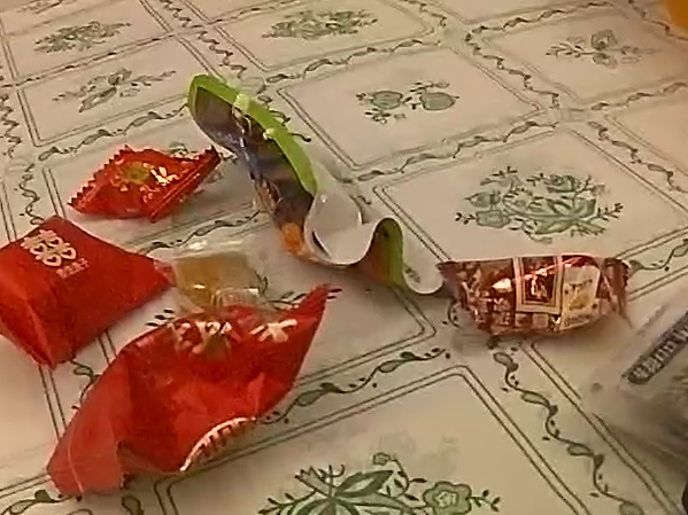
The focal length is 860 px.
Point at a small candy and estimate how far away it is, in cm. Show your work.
Pixel: (53, 286)
Edges: (25, 236), (95, 335)
Apparent size = √((95 − 25)² + (335 − 236)²) = 121 px
Real size ≈ 3.4 cm
Depth = focal length × real size ÷ apparent size = 860 × 3.4 ÷ 121 = 24.2 cm
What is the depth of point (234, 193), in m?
0.288
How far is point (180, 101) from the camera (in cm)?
33.8
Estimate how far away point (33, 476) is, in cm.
20.6
